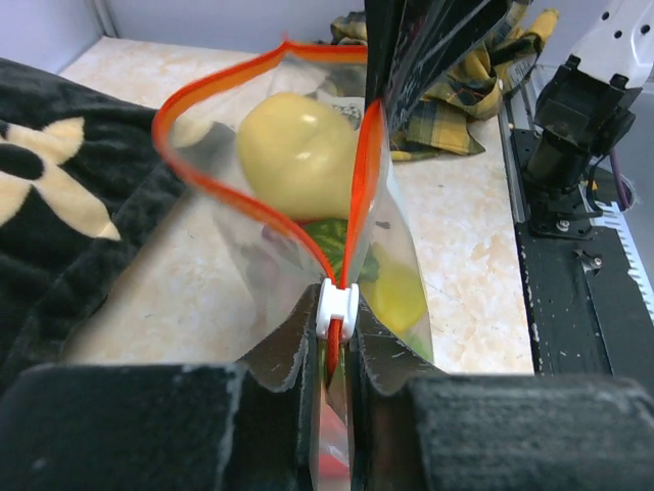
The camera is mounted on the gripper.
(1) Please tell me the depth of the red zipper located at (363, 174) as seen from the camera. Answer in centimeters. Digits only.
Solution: 15.2
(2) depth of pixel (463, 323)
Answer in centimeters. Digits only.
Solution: 38.4
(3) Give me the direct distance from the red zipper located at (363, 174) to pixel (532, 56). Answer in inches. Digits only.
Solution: 21.5
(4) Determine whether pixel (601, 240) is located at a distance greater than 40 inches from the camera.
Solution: no
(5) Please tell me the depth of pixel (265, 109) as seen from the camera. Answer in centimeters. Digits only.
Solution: 22.3
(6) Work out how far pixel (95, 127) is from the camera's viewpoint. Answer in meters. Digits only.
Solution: 0.353
